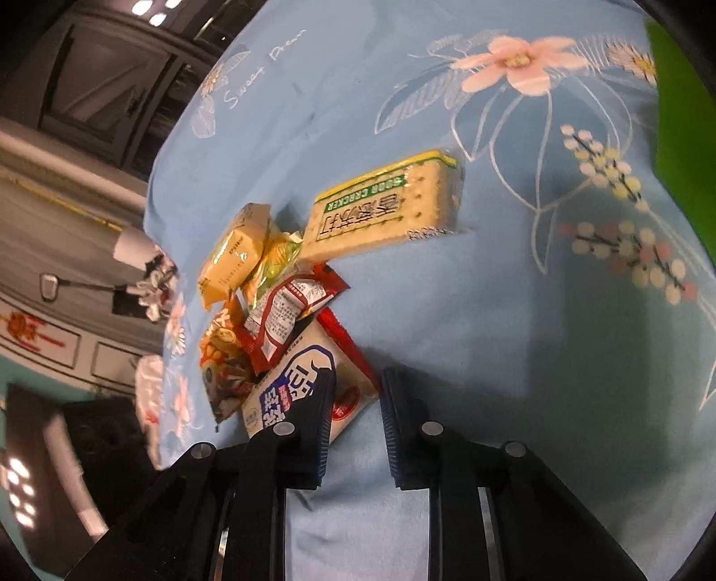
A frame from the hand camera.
In this image, the depth of the point at 160,183 is roughly 44 cm.
Looking at the point at 347,149 and the point at 400,264, the one further back is the point at 347,149.
Checking the point at 320,336 against the point at 394,516, the farther from the camera turns out to be the point at 320,336.
Measured from the camera, the point at 410,526 is 8 cm away.
The camera sees the point at 355,335 at a depth of 14 cm.
